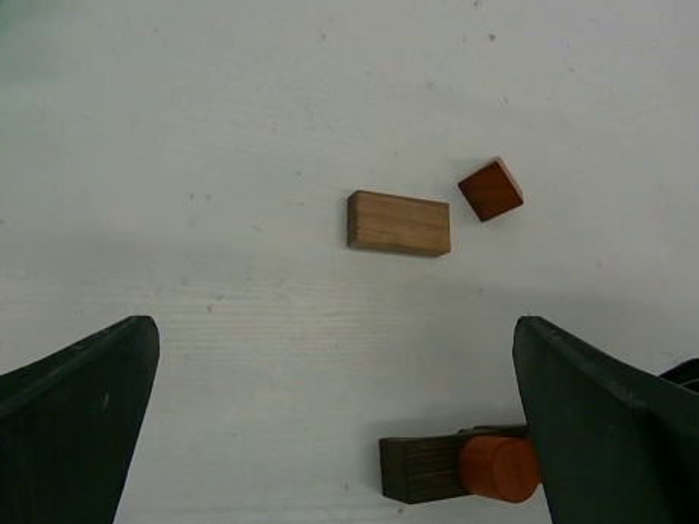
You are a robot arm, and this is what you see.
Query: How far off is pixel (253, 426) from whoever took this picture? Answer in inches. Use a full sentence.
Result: The distance from the camera to pixel (253, 426) is 11.5 inches.
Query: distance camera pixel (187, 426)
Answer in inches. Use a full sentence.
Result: Pixel (187, 426) has a depth from the camera of 11.1 inches.
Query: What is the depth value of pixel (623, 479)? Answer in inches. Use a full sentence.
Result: Pixel (623, 479) has a depth from the camera of 3.5 inches.
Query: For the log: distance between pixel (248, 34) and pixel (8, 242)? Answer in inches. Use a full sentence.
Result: The estimated distance from pixel (8, 242) to pixel (248, 34) is 6.8 inches.
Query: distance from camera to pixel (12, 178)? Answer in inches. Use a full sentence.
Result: Relative to the camera, pixel (12, 178) sits at a depth of 10.9 inches.
